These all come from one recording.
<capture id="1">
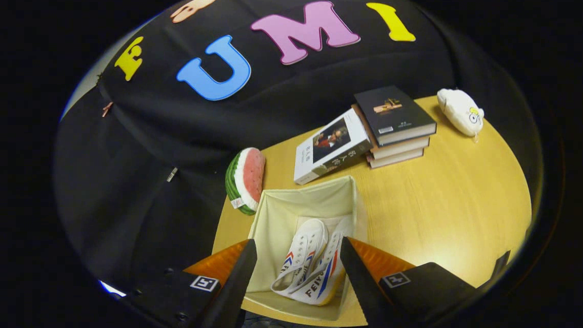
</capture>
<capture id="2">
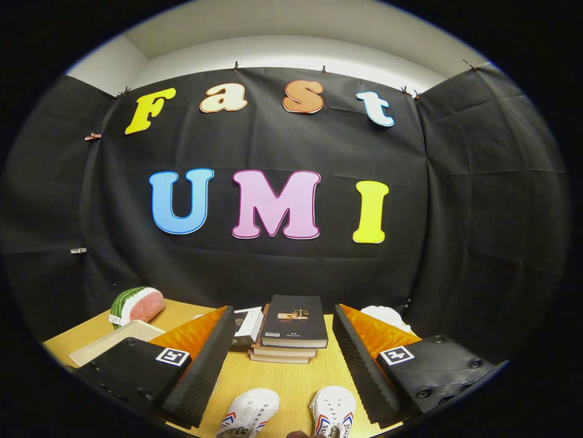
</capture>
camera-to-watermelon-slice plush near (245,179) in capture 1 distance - 55.9 cm.
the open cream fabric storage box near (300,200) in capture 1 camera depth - 35.0 cm.
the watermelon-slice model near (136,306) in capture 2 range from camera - 44.1 cm.
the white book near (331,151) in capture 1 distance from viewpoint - 45.1 cm.
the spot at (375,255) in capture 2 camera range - 87.1 cm.
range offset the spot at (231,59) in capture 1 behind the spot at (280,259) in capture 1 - 19.8 cm.
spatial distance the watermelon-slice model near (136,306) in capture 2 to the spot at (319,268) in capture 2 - 75.1 cm.
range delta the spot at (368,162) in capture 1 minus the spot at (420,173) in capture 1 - 11.7 cm.
